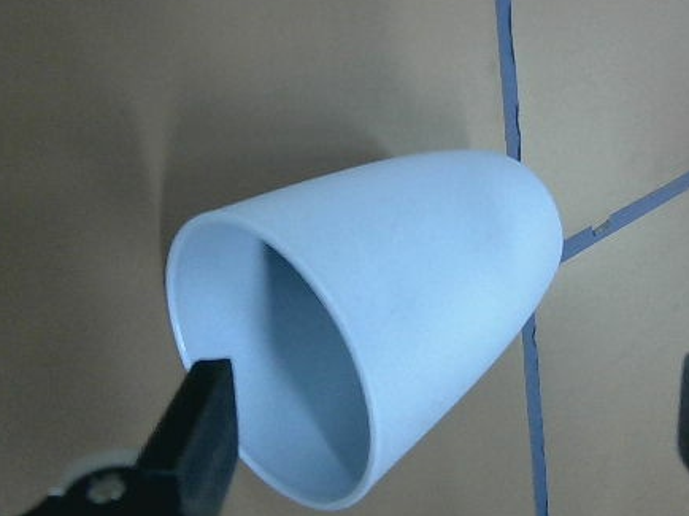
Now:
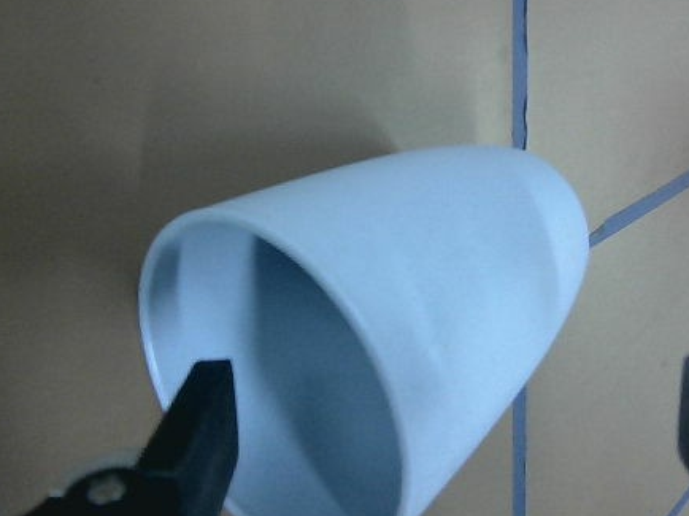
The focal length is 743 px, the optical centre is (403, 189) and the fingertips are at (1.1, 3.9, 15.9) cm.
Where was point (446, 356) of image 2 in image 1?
[414, 343]
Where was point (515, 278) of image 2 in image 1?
[477, 277]
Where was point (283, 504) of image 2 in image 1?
[290, 456]
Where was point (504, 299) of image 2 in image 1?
[467, 296]
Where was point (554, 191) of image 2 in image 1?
[526, 189]
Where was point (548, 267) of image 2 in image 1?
[509, 267]
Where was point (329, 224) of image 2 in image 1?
[318, 226]
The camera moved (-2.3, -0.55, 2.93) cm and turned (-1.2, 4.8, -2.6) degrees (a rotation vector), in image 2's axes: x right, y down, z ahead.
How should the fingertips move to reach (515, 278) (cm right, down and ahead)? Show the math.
In image 1: (477, 277)
Lens distortion: small
Corrected for the turn = (477, 277) rotated by (1.2, -4.8, 2.6) degrees = (411, 263)
Parallax in x = 411 - 515 = -104 px
Pixels from centre = 411 - 403 = 8 px
Depth = (focal length · move right - pixels from centre · move ahead) / parallax = (743 · (-2.3) - 8 · 2.93) / (-104) = (-1708.9 - 23.44) / (-104) = -1732.34 / (-104) = 16.7 cm
Right of the camera = (x - centre x) · depth / focal length = (515 - 403) · 16.7 / 743 = 2.5 cm
Down from the camera = (y - centre y) · depth / focal length = (278 - 189) · 16.7 / 743 = 2.0 cm
Offset = (right, down, depth) - fingertips = (2.5, 2.0, 16.7) - (1.1, 3.9, 15.9) = (1.4, -1.9, 0.8) cm
Would the fingertips close on that exact spot? maybe
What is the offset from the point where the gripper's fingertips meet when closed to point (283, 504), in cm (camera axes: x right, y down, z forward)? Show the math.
In image 1: (290, 456)
Lens distortion: small
Corrected for the turn = (290, 456) rotated by (1.2, -4.8, 2.6) degrees = (215, 436)
Parallax in x = 215 - 283 = -68 px
Pixels from centre = 215 - 403 = -188 px
Depth = (focal length · move right - pixels from centre · move ahead) / parallax = (743 · (-2.3) - (-188) · 2.93) / (-68) = (-1708.9 - (-550.84)) / (-68) = -1158.06 / (-68) = 17.0 cm
Right of the camera = (x - centre x) · depth / focal length = (283 - 403) · 17.0 / 743 = -2.7 cm
Down from the camera = (y - centre y) · depth / focal length = (504 - 189) · 17.0 / 743 = 7.2 cm
Offset = (right, down, depth) - fingertips = (-2.7, 7.2, 17.0) - (1.1, 3.9, 15.9) = (-3.8, 3.3, 1.1) cm
Would the fingertips close on that exact spot? no
